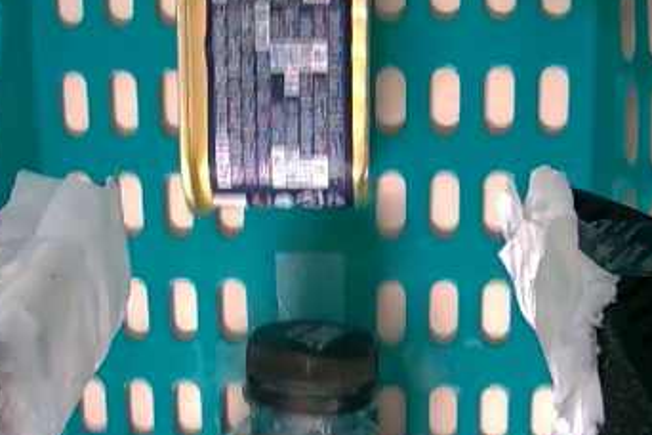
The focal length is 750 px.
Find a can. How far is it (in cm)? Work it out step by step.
Position in the image: (275, 39)
Opposite edges: (177, 32), (366, 29)
Size in the image = √((366 − 177)² + (32 − 29)²) = 189 px
True size ≈ 5.1 cm
Distance = focal length × true size / size in the image = 750 × 5.1 / 189 = 20.2 cm
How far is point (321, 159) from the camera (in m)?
0.205
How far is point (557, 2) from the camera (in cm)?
24.5
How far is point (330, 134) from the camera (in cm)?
20.3
